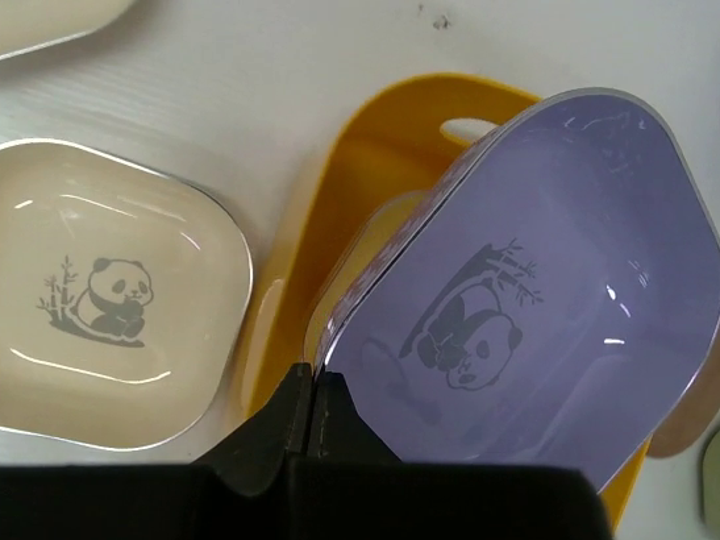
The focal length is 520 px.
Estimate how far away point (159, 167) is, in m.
0.28
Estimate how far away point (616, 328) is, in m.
0.20
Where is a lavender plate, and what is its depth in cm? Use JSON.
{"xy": [532, 323], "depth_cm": 19.4}
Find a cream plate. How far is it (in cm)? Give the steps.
Location: (84, 289)
Endpoints: (50, 435), (115, 158)
Size in the image = sqrt((115 - 50)^2 + (435 - 158)^2) = 285 px
Actual size: about 14.7 cm
Distance = focal length * actual size / size in the image = 520 * 14.7 / 285 = 26.8 cm
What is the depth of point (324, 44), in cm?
29.0
